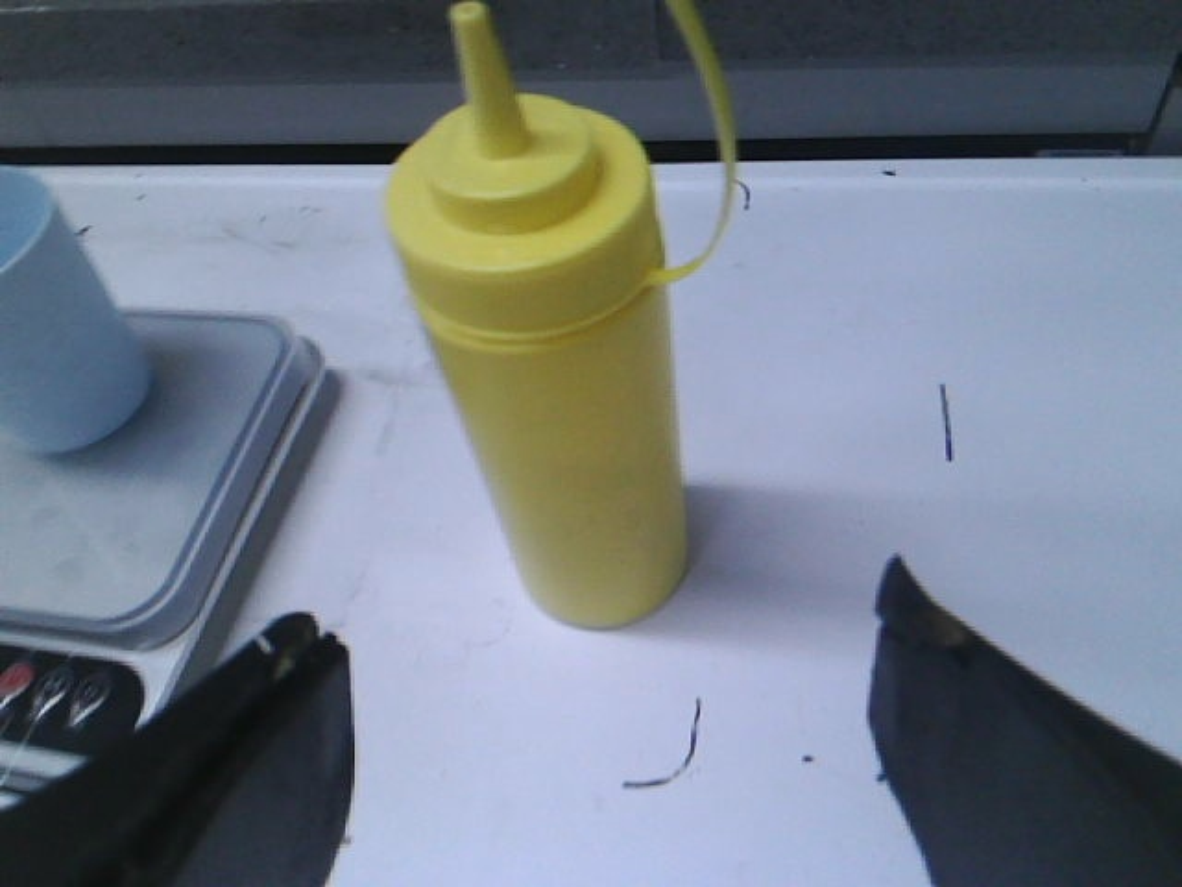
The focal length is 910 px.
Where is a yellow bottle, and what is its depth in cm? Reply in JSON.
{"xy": [519, 207], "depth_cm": 18.5}
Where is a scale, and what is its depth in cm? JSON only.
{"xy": [133, 534], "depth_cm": 31.3}
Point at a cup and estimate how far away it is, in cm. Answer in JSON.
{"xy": [76, 374], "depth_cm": 31.1}
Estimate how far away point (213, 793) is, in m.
0.080
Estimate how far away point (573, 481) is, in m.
0.240
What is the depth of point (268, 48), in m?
0.448
